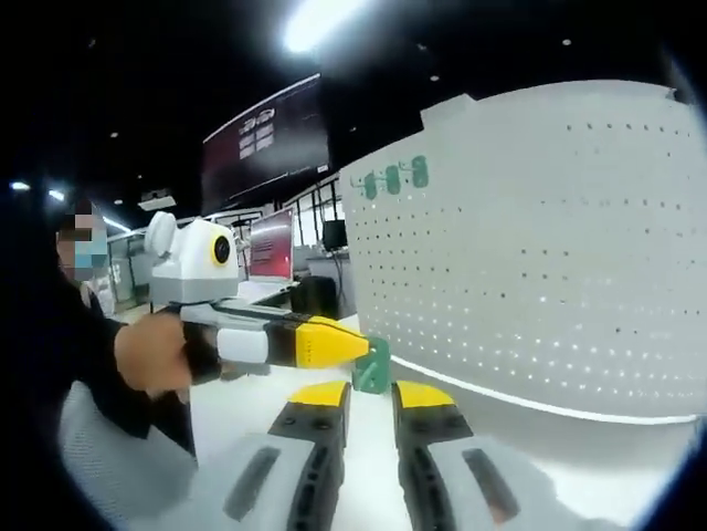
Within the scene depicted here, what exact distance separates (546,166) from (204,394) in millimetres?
612

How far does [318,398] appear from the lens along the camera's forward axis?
0.081 m

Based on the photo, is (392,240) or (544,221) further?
(392,240)

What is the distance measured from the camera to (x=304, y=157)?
577 millimetres

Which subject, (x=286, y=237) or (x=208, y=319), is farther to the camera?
(x=286, y=237)

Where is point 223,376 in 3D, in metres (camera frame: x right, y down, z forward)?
(-0.300, 0.216, 0.381)

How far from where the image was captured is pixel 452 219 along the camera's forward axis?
0.905 feet

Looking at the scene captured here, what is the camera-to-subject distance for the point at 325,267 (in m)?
2.958

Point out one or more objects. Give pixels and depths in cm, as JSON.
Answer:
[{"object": "green hook", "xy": [372, 365], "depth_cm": 14.6}]

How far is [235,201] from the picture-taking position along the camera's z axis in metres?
0.699

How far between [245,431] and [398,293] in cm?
32.4

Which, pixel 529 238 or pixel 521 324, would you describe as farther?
pixel 521 324

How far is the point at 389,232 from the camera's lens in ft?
1.194

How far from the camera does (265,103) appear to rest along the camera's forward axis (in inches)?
22.78

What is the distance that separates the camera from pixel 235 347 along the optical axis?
0.383 feet

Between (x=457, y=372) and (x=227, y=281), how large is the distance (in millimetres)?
323

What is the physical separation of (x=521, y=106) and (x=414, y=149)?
0.162 meters

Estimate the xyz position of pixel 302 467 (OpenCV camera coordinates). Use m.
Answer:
(-0.017, 0.048, 0.041)
